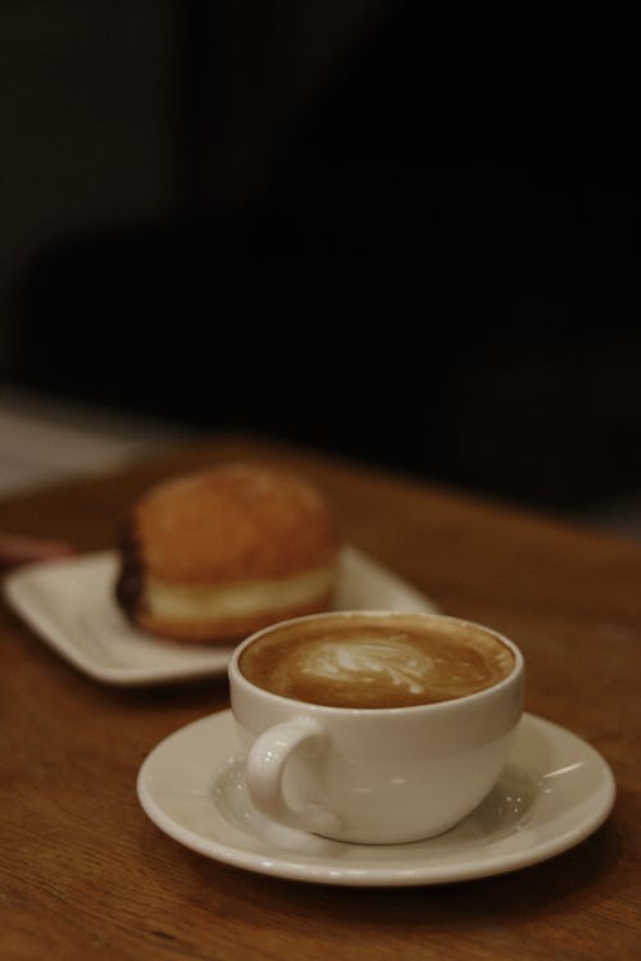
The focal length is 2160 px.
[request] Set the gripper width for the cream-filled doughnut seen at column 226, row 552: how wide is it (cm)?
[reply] Looks like 9.6 cm.
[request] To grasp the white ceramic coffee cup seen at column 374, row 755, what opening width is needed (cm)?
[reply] That'd be about 8.1 cm.
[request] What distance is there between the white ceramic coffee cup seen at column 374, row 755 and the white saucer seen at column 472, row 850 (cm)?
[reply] Straight line: 4.4 cm.
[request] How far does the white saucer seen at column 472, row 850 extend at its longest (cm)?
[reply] About 14.8 cm.
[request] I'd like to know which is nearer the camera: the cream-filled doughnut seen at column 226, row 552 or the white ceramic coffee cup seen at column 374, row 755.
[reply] Pretty sure it's the white ceramic coffee cup.
